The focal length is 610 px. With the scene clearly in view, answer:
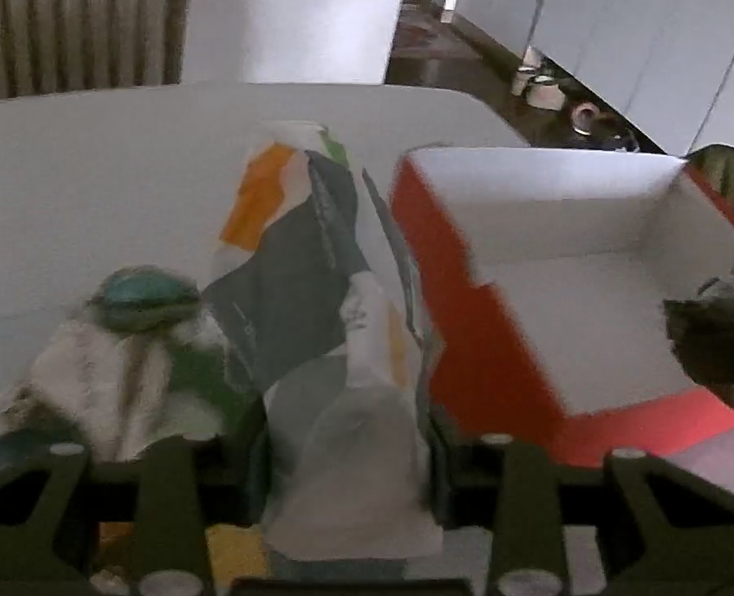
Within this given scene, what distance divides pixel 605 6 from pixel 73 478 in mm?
2557

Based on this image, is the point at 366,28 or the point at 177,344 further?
the point at 366,28

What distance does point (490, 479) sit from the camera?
106mm

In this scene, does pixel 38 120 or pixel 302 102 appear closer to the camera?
pixel 38 120

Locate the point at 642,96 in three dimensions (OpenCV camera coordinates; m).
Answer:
(1.064, -0.762, 2.085)

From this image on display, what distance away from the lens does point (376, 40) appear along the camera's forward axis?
141.1 cm

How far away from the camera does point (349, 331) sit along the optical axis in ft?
0.394

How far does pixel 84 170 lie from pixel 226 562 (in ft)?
1.196

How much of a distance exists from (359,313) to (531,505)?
0.054 meters

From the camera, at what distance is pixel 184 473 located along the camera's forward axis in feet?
0.300

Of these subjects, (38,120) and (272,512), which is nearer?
(272,512)

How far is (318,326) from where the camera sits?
0.407 feet

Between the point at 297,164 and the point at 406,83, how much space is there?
95.97 inches

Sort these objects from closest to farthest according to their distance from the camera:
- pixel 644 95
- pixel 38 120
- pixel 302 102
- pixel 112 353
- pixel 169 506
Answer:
1. pixel 169 506
2. pixel 112 353
3. pixel 38 120
4. pixel 302 102
5. pixel 644 95

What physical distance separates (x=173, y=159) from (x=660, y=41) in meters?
2.072

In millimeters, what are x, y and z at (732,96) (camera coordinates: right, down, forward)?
(1249, -667, 1719)

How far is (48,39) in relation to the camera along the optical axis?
38.44 inches

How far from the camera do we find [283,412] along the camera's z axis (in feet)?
0.396

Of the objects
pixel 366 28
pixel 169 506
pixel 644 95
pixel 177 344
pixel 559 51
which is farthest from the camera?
pixel 559 51

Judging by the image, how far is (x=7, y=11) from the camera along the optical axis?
0.889 m

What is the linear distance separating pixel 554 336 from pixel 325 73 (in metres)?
1.165

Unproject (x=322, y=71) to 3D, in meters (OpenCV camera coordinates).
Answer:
(-0.107, -0.553, 1.418)

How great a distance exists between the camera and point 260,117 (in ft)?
1.910
